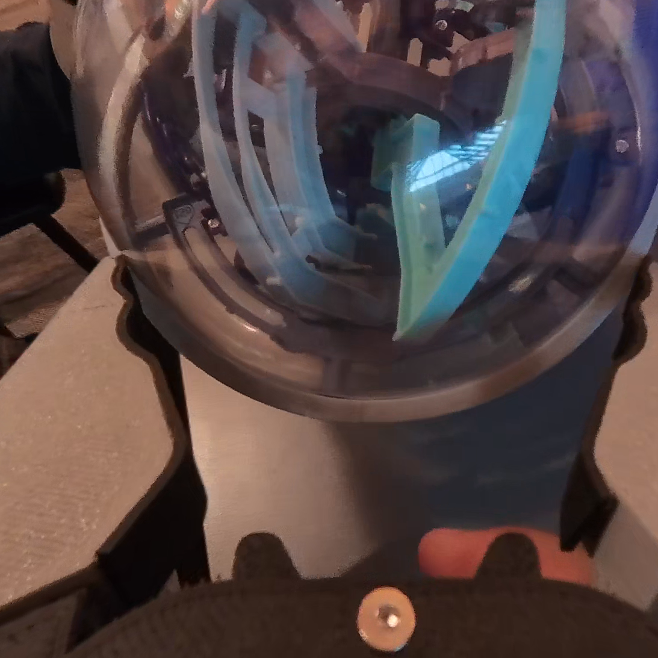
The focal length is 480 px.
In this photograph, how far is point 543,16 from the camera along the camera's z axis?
0.078 meters

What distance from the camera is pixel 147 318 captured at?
0.406 ft

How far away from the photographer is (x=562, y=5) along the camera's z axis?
0.079m

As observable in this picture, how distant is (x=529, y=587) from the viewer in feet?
0.174

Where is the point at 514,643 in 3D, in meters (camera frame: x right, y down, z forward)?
(0.019, 0.031, 0.049)

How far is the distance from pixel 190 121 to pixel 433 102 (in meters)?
0.047

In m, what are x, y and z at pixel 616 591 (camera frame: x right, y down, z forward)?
(0.040, 0.036, 0.066)

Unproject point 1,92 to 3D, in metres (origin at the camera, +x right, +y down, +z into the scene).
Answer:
(-0.215, -0.162, 0.342)

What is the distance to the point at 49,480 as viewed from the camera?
0.075 metres

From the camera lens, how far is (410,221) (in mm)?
89

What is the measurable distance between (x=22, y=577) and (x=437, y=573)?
0.401ft

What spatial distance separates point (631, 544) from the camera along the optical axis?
6.1 cm

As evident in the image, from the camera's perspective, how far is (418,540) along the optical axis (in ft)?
0.525

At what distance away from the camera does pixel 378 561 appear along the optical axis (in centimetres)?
16.1
